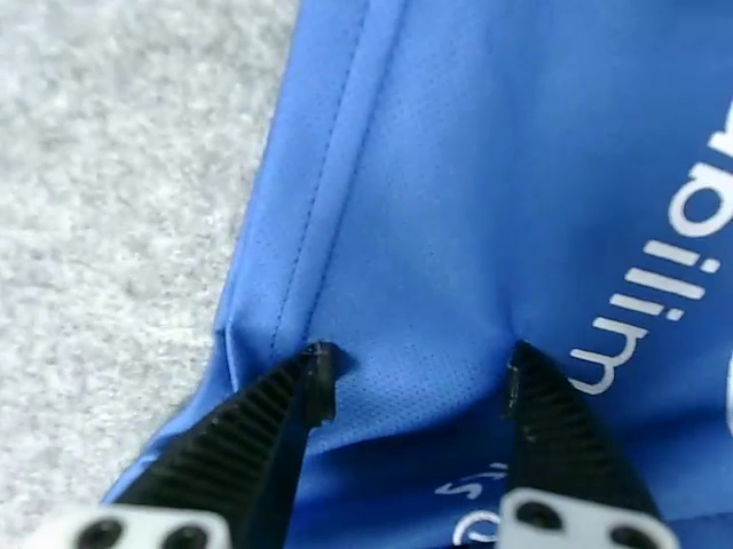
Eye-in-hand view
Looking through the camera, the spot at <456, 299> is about 10.8 centimeters away.
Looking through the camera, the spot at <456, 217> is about 10.1 centimeters away.
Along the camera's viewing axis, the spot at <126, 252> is 10.8 centimeters out.
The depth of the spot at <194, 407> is 12.3 centimeters.
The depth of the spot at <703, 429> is 11.7 centimeters.
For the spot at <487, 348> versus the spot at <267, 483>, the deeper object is the spot at <487, 348>.
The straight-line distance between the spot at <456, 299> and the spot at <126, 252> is 6.9 centimeters.
